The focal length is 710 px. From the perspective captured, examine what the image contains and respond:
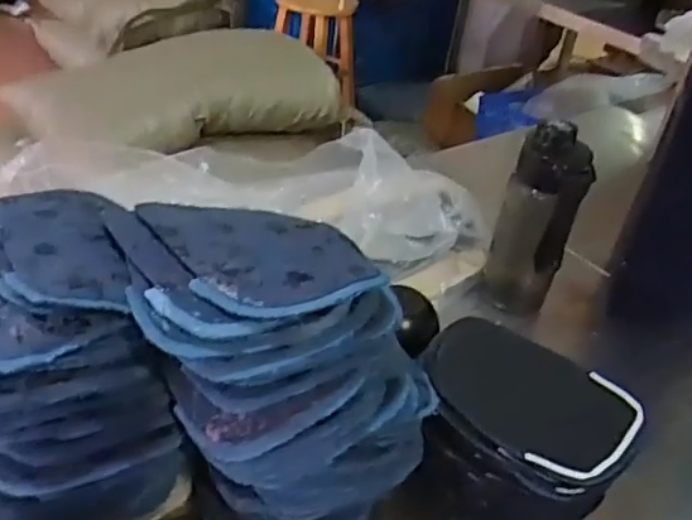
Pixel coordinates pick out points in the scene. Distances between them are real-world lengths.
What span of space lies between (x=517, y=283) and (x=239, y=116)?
144.3 cm

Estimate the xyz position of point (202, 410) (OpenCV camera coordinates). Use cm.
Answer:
(-8.6, 9.1, 42.6)

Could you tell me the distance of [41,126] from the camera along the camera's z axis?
6.835 ft

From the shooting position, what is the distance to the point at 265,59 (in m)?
2.01

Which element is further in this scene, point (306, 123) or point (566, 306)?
point (306, 123)

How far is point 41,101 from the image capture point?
2.04m

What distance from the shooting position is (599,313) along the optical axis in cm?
89.8

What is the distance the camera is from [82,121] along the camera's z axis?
77.65 inches

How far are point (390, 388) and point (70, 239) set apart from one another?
21.9 centimetres

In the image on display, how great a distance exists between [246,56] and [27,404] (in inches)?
66.74

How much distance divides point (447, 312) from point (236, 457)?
1.315ft

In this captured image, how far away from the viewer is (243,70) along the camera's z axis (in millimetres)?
1981

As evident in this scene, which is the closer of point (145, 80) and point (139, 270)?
point (139, 270)

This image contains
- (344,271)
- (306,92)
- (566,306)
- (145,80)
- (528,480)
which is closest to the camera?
(344,271)

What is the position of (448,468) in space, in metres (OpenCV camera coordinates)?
(0.078, 0.158, 0.536)

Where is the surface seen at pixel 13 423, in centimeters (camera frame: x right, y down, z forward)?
(-18.9, 9.3, 40.2)

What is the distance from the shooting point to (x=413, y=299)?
0.70 m

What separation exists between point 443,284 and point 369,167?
16.7cm

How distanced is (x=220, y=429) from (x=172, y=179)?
16.79 inches

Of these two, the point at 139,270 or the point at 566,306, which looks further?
the point at 566,306

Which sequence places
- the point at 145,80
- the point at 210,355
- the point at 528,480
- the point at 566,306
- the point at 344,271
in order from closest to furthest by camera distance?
the point at 210,355
the point at 344,271
the point at 528,480
the point at 566,306
the point at 145,80

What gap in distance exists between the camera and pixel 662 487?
84.3 cm

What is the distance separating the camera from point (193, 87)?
189.3 cm
